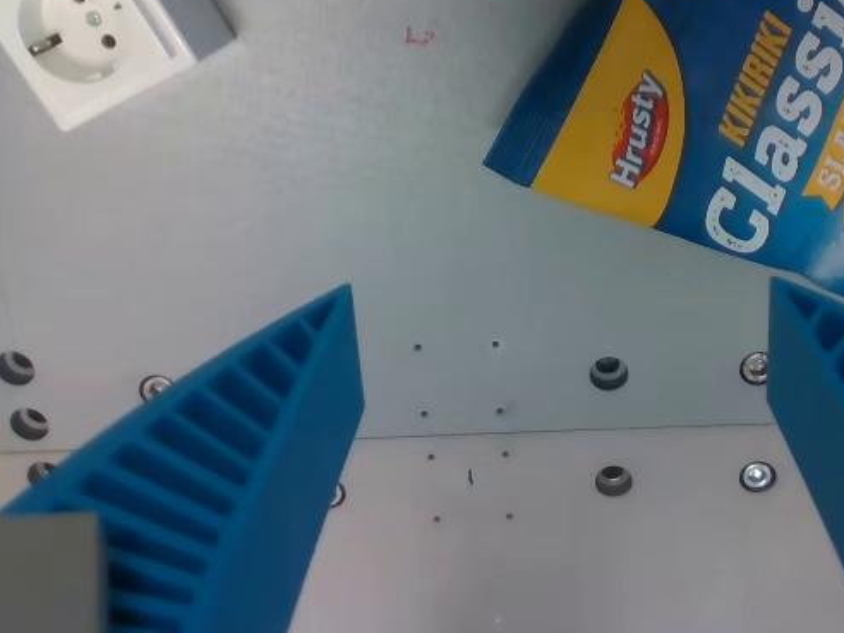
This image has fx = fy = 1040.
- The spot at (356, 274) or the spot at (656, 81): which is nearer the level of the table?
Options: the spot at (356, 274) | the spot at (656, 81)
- the spot at (356, 274)
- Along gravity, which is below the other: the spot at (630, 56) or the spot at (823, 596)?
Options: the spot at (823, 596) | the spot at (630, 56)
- the spot at (823, 596)
